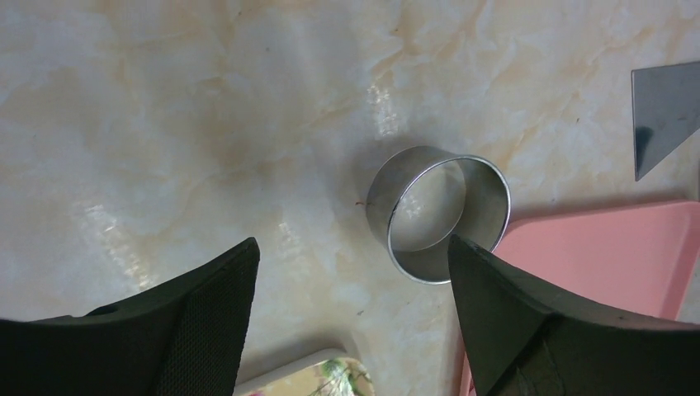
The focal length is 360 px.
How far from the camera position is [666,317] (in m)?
0.330

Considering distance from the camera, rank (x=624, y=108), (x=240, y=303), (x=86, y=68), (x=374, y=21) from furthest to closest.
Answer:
(x=624, y=108)
(x=374, y=21)
(x=86, y=68)
(x=240, y=303)

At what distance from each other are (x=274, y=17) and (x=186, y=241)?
0.372ft

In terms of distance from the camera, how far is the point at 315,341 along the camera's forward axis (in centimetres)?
21.8

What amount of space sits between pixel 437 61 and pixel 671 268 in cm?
29.9

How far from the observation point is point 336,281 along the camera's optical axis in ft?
0.688

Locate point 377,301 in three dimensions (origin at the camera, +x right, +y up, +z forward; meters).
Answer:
(0.014, -0.065, 0.224)

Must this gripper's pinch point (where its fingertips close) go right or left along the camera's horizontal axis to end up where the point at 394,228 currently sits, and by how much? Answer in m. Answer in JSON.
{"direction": "right", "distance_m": 0.023}

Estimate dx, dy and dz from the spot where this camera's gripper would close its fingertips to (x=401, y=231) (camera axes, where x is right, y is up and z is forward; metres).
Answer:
(0.027, -0.001, 0.064)

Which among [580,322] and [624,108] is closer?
[580,322]

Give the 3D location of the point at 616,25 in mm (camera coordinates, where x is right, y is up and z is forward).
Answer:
(161, 107, 218)

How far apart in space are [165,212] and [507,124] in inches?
7.64

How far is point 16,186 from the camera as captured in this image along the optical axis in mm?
146

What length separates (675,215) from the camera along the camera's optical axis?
29.1cm

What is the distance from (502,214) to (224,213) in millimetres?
145

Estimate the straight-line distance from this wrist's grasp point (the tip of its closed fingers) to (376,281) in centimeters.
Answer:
7.8

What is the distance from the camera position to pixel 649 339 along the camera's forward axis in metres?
0.046

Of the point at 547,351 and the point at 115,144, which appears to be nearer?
the point at 547,351

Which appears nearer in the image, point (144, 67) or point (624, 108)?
point (144, 67)

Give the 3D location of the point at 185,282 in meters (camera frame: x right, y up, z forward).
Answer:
(-0.046, -0.023, 0.095)

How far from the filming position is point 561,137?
0.757ft

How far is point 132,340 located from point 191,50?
12.9 centimetres

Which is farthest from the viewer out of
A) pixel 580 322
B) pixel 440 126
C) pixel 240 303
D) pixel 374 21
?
pixel 440 126

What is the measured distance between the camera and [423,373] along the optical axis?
257mm

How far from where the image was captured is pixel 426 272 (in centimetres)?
19.5

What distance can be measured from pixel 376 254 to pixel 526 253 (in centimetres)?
11.4

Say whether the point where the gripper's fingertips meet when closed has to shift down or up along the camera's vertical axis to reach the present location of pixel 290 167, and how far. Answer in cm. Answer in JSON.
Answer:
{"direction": "up", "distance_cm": 3.5}
